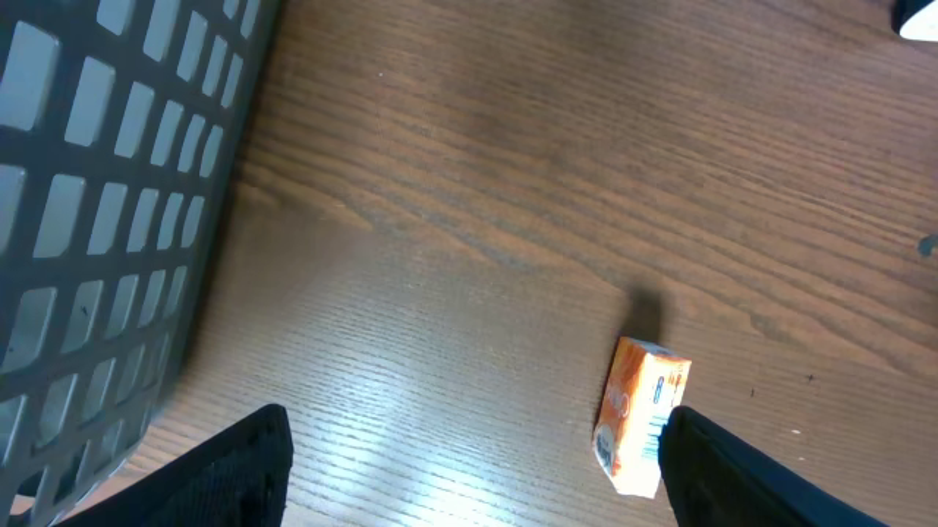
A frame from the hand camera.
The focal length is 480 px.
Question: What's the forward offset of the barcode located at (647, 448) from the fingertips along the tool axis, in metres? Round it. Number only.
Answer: 0.11

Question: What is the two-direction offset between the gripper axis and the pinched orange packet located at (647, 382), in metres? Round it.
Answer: right 0.09, then down 0.09

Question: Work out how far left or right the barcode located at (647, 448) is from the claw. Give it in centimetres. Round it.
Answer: right 9

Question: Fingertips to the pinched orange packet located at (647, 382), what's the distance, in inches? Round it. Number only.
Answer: 7

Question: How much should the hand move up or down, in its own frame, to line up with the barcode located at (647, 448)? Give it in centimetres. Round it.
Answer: down 12

